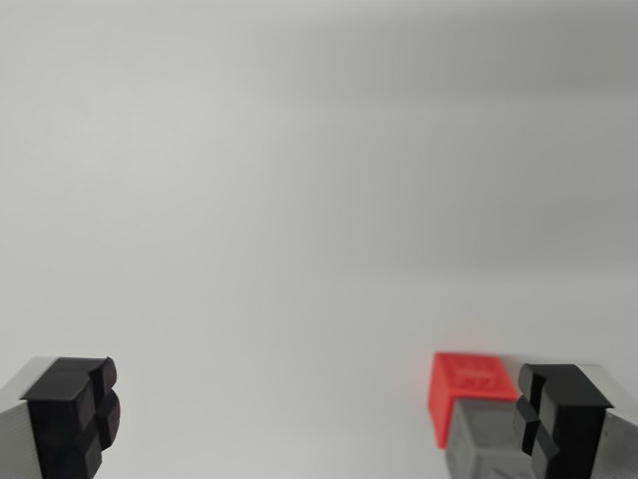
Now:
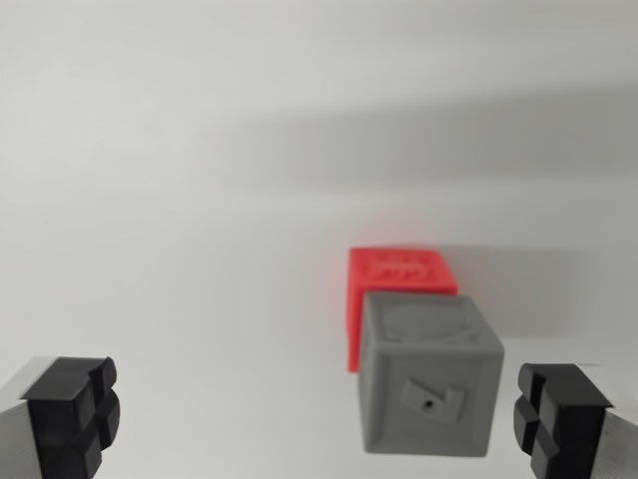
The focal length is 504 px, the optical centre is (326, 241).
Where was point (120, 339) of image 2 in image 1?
[262, 408]
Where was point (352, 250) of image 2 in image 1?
[437, 355]
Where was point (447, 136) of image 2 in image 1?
[511, 282]
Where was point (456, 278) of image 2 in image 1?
[510, 376]
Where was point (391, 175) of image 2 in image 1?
[469, 306]
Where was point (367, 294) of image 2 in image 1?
[457, 402]
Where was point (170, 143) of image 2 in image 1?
[315, 280]
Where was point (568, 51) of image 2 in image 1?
[600, 232]
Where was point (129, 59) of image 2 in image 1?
[292, 226]
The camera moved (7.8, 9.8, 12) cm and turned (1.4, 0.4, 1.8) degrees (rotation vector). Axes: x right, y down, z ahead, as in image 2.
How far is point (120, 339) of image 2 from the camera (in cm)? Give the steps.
Match in image 1: (262, 408)
Lens distortion: small
Corrected for the turn = (262, 408) rotated by (-1.4, -0.4, -1.8) degrees = (263, 424)
Parallax in x = 263 − 120 = 143 px
Pixels from centre = 263 − 326 = -63 px
Depth = (focal length × move right − pixels from centre × move ahead) / parallax = (504 × 7.8 − (-63) × 12) / 143 = (3931.2 − (-756)) / 143 = 4687.2 / 143 = 32.8 cm
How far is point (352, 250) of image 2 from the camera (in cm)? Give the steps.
Match in image 1: (437, 355)
Lens distortion: small
Corrected for the turn = (437, 355) rotated by (-1.4, -0.4, -1.8) degrees = (438, 364)
Parallax in y = 364 − 250 = 114 px
Pixels from centre = 364 − 241 = 123 px
Depth = (focal length × move down − pixels from centre × move ahead) / parallax = (504 × 9.8 − 123 × 12) / 114 = (4939.2 − 1476) / 114 = 3463.2 / 114 = 30.4 cm
